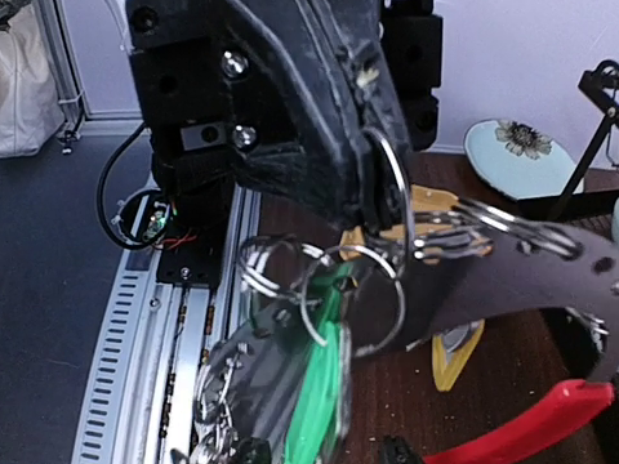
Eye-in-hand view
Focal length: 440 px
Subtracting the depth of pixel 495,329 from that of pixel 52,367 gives -5.9 cm.
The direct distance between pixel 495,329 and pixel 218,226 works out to 32.9 cm.
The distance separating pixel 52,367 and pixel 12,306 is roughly 10.0 cm.
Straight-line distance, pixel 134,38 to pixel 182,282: 36.4 cm.
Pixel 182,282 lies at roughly 44.8 cm from the camera.
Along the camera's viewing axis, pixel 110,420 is 35.0 cm out.
